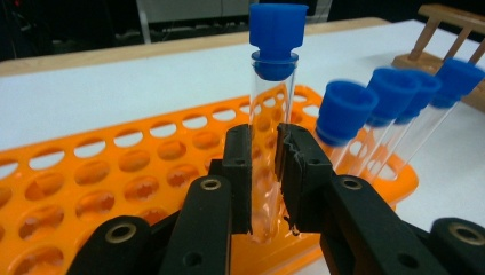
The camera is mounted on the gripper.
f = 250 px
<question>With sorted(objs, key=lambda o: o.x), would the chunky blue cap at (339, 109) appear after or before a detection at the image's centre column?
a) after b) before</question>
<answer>a</answer>
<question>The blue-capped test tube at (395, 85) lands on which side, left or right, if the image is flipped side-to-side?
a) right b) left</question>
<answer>b</answer>
